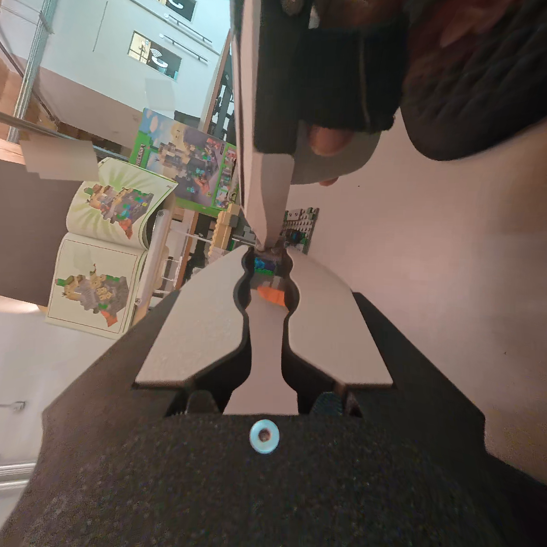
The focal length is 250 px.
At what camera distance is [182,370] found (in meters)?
0.065

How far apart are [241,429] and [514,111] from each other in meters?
0.202

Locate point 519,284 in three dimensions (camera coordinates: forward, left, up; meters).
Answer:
(0.129, -0.126, -0.006)

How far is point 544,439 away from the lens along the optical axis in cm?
11.2

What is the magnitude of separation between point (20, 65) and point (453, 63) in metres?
5.852

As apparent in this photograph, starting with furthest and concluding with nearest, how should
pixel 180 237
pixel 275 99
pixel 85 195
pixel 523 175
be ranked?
pixel 180 237
pixel 85 195
pixel 523 175
pixel 275 99

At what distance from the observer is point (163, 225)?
1.690 ft

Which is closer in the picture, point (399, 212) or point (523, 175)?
point (523, 175)

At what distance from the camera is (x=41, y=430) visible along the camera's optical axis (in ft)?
12.541

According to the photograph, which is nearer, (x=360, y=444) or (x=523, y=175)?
(x=360, y=444)

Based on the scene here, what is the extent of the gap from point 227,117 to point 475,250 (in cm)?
295.8

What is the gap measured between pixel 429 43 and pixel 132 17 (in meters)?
6.166

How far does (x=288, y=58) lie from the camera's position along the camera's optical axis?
65 mm

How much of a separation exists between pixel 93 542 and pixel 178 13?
6.500m

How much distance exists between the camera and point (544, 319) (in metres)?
0.119

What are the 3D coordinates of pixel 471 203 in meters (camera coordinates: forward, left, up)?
(0.157, -0.125, 0.044)

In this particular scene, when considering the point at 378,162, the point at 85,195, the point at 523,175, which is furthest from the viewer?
the point at 85,195

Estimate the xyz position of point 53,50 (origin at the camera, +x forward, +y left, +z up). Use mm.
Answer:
(3500, 3293, 3333)

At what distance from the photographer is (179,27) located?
425.1 centimetres

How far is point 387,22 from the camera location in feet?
0.225

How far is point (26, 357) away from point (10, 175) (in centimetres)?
478.5

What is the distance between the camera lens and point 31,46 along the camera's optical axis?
3.332m

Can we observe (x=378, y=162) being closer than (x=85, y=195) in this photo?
Yes
